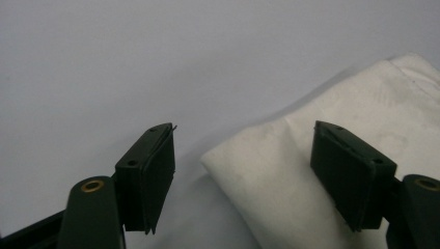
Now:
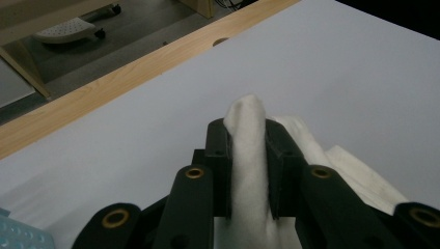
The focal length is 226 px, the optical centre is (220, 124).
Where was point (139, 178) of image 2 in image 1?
[70, 45]
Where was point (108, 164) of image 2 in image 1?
[26, 22]
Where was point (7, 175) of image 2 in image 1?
out of view
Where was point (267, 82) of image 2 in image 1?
out of view
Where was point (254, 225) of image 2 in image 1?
moved
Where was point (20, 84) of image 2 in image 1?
out of view
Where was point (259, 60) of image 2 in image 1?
out of view
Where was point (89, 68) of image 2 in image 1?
out of view
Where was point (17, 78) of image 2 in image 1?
out of view
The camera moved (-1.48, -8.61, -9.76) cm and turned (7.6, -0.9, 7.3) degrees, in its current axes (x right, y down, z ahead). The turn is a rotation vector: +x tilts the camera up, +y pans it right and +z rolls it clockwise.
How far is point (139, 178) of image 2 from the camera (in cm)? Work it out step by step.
Match in image 1: (70, 45)
Lens distortion: small
With the camera's turn undone = (70, 45) rotated by (-7.6, 0.9, -7.3) degrees = (73, 96)
Disparity in y = 96 - 178 = -82 px
Pixels from centre = 96 - 124 = -28 px
Depth = (focal length * move down - pixels from centre * move ahead) / disparity = (226 * (-8.61) - (-28) * (-9.76)) / (-82) = (-1945.86 - 273.28) / (-82) = -2219.14 / (-82) = 27.1 cm
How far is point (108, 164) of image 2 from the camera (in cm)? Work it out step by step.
Match in image 1: (26, 22)
Lens distortion: small
With the camera's turn undone = (26, 22) rotated by (-7.6, 0.9, -7.3) degrees = (31, 81)
Disparity in y = 81 - 164 = -83 px
Pixels from centre = 81 - 124 = -43 px
Depth = (focal length * move down - pixels from centre * move ahead) / disparity = (226 * (-8.61) - (-43) * (-9.76)) / (-83) = (-1945.86 - 419.68) / (-83) = -2365.54 / (-83) = 28.5 cm
